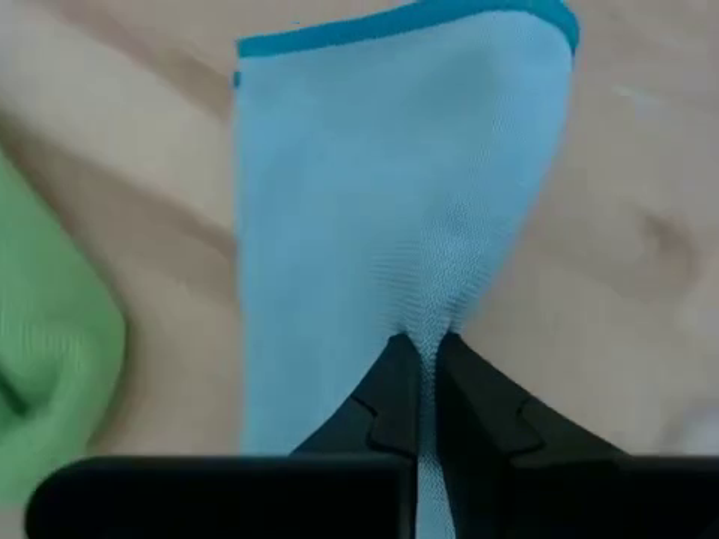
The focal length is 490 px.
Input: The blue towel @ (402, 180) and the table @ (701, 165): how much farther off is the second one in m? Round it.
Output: 0.06 meters
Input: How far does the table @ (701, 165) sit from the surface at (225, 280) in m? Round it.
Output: 0.18 meters
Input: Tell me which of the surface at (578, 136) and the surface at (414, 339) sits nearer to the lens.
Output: the surface at (414, 339)
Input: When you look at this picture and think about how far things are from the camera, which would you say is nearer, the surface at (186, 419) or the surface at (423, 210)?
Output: the surface at (423, 210)
